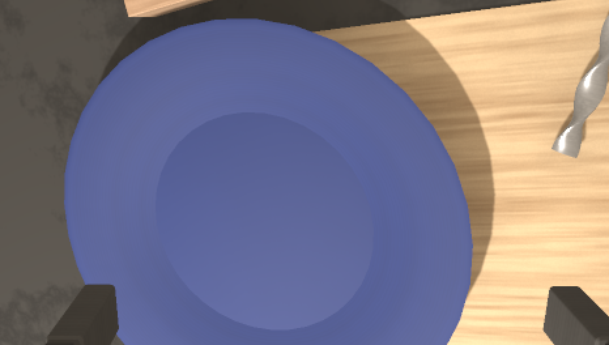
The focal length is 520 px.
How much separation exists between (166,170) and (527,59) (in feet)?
0.60

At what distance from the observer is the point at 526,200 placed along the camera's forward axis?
0.23 meters

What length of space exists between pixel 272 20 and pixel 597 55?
0.14 meters

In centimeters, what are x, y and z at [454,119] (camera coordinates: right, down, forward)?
(6.7, -2.4, 23.3)

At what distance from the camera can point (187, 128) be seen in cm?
26.5

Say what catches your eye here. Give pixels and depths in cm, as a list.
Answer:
- plate (269, 221): 26.9 cm

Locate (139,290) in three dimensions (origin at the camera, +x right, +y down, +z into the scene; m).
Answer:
(-0.093, 0.066, 0.294)

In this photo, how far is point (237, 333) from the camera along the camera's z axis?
29.2 cm

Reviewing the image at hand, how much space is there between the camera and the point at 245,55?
23.4cm

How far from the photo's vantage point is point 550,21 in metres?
0.21

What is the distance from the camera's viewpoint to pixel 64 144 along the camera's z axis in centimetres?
29.7

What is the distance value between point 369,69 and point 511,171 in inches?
3.15

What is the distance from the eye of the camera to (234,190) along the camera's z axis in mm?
269

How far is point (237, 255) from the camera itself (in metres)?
0.28
